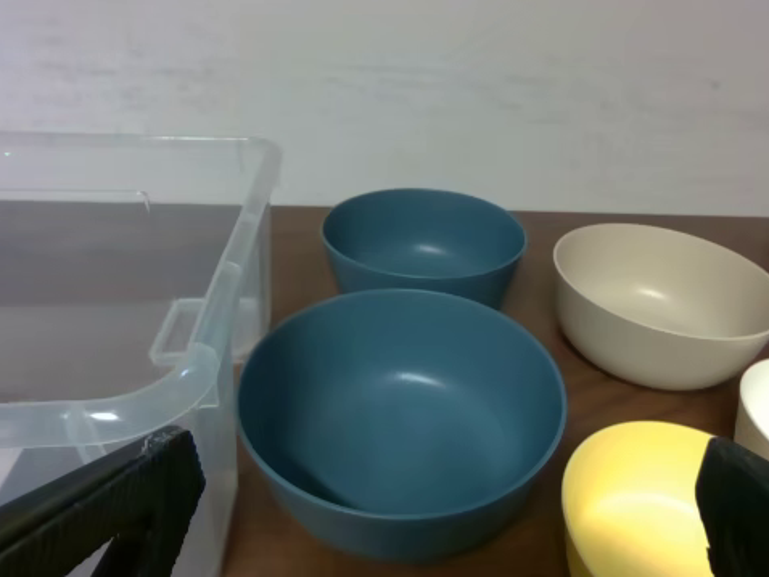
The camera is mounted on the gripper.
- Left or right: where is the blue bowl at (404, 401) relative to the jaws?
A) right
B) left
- B)
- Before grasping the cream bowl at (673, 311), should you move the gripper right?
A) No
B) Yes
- B)
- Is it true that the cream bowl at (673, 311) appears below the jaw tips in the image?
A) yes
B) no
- B)
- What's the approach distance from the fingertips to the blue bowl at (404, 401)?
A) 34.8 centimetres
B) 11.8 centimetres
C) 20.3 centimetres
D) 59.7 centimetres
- C)
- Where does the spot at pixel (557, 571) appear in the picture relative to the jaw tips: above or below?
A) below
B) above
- A)
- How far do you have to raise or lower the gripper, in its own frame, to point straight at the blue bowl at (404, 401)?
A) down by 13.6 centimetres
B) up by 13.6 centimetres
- A)
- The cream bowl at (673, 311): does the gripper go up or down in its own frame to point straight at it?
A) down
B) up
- A)
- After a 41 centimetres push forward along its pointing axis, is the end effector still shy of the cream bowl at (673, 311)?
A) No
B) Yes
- A)
